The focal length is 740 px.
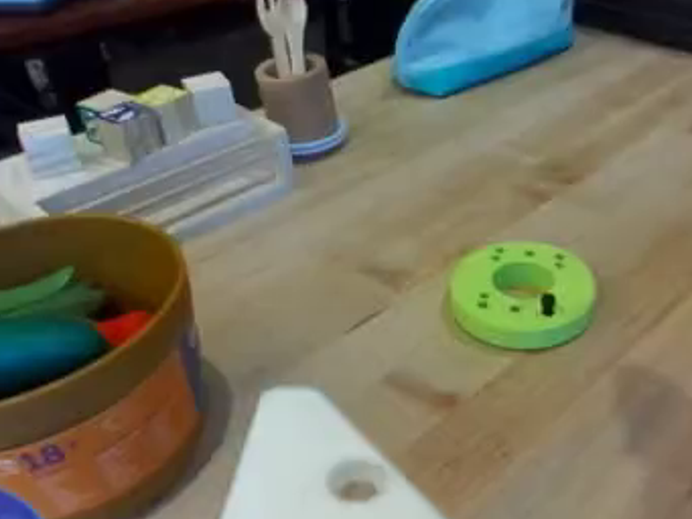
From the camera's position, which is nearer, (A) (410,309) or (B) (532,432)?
(B) (532,432)

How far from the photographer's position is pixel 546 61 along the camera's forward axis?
2.518 feet

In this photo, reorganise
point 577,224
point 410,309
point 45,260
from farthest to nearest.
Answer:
point 577,224
point 410,309
point 45,260

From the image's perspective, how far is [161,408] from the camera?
0.33 metres

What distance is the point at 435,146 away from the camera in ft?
2.08

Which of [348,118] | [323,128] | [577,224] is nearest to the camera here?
[577,224]

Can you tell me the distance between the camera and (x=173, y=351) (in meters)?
0.33

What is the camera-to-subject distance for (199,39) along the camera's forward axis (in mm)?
3518

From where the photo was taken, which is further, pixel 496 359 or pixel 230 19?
pixel 230 19

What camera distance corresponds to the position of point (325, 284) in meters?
0.49

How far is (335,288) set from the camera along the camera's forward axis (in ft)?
1.59

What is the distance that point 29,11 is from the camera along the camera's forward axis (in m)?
1.40

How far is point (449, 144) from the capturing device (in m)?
0.64

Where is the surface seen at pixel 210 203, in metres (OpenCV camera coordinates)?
(-0.098, -0.040, 0.565)

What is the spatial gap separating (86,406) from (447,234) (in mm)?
290

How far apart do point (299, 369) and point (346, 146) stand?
0.28 m

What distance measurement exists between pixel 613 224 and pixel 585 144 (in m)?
0.12

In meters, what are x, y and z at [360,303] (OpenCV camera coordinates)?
(0.010, 0.028, 0.469)

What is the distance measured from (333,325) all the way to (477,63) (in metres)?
0.37

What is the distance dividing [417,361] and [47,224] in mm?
204

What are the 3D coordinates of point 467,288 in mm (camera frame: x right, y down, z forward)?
(73, 18, 438)

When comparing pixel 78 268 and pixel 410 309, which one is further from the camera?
pixel 410 309

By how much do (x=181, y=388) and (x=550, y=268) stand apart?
229 millimetres
